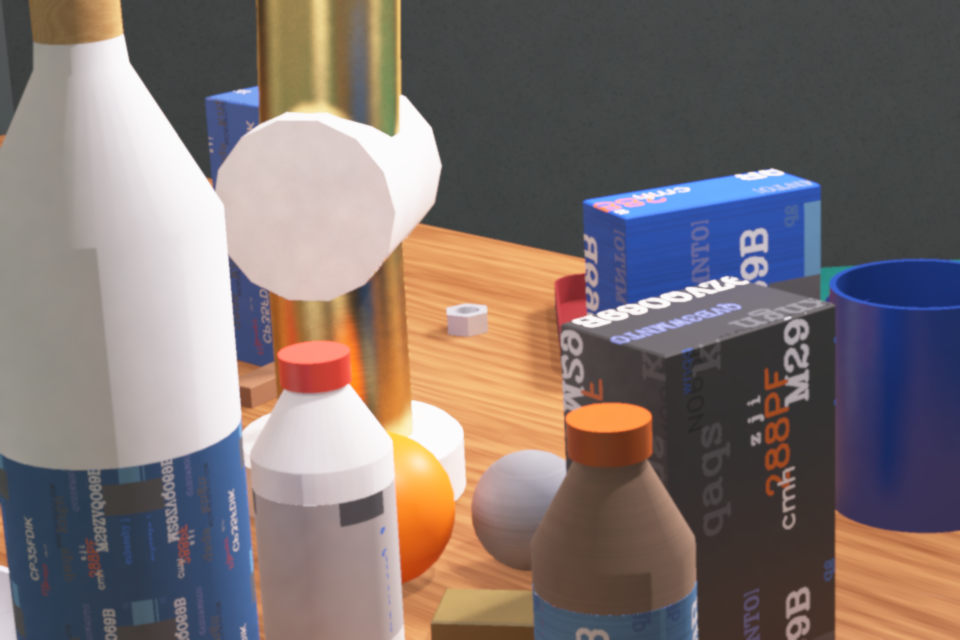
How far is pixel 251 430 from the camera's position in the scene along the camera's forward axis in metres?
1.126

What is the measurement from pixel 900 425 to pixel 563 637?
0.324 meters

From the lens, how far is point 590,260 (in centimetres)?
93.7

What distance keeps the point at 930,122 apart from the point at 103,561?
3.093 m

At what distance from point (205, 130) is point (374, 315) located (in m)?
2.601

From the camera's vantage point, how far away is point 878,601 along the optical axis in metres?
0.971

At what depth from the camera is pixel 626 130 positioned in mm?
3653

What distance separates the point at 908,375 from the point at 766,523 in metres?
0.186

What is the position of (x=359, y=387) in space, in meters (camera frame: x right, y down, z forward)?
(-0.060, 0.033, 1.075)

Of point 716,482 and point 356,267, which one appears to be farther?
point 356,267

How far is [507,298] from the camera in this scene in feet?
4.797

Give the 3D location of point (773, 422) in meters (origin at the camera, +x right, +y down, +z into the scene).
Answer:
(0.116, 0.041, 0.857)

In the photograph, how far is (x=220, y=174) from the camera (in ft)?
3.399

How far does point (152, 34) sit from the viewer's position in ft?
11.705

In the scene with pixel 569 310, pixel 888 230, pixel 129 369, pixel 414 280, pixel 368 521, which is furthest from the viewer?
pixel 888 230

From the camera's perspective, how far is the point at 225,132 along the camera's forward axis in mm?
1310

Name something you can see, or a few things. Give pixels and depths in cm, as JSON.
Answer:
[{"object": "bottle", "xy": [613, 539], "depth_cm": 74.9}, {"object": "mug", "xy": [898, 394], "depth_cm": 102.6}]

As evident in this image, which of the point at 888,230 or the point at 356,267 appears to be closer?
the point at 356,267
